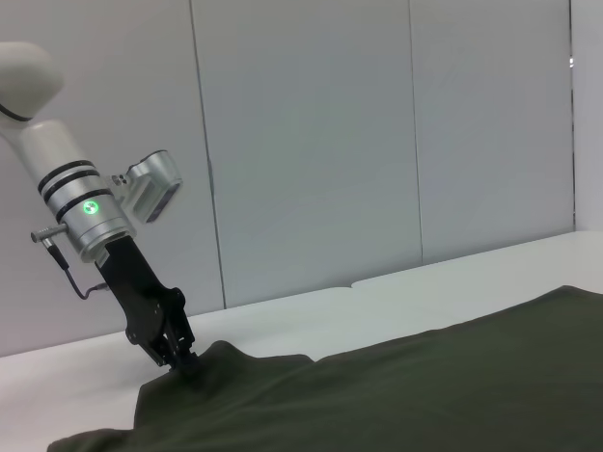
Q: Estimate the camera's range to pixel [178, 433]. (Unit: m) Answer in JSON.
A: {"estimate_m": 0.484}
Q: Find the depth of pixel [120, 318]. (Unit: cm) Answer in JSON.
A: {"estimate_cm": 82.9}
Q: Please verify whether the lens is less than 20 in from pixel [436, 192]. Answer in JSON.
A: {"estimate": false}
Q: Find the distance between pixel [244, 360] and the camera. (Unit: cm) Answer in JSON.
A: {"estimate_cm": 63.6}
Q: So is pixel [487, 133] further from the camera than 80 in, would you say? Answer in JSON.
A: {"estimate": false}
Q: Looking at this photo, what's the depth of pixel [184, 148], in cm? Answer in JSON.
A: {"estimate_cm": 86.0}
